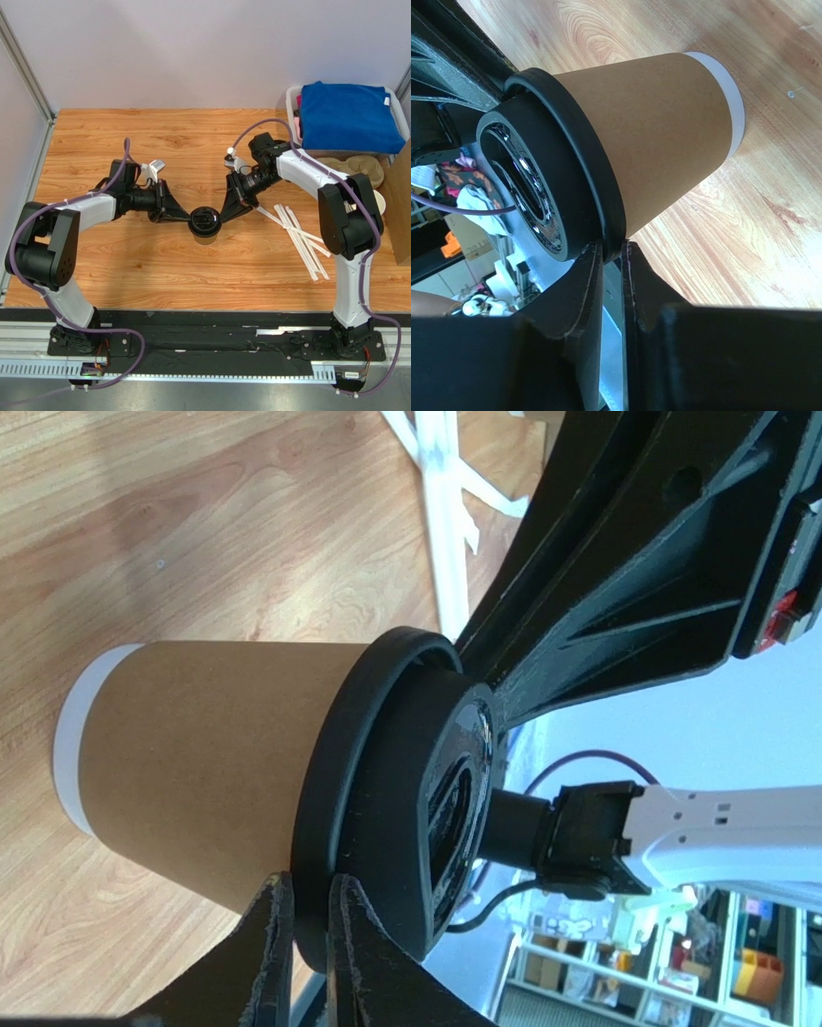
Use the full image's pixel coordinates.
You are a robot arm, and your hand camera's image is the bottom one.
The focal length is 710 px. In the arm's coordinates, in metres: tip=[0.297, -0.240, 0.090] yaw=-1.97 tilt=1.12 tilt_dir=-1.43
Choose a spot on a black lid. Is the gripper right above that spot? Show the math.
Black lid: at (388, 790)
Going straight down, the gripper lands at: (210, 864)
Gap right in the picture ≈ 0.014 m
Gap up in the picture ≈ 0.022 m
Picture right, in the arm's axes = (cos(yaw), sin(yaw)) = (cos(-1.97), sin(-1.97)) = (-0.389, -0.921)
Picture up, in the arm's axes = (-sin(yaw), cos(yaw)) = (0.921, -0.389)
Move = gap right · picture right + gap up · picture up = 0.014 · (-0.389, -0.921) + 0.022 · (0.921, -0.389) = (0.015, -0.021) m
New position = tip + move = (0.297, -0.240) + (0.015, -0.021) = (0.312, -0.261) m
Length of the move = √(0.015² + (-0.021)²) = 0.026 m
Lined up (within 0.02 m)? 0.026 ≥ 0.02, so no
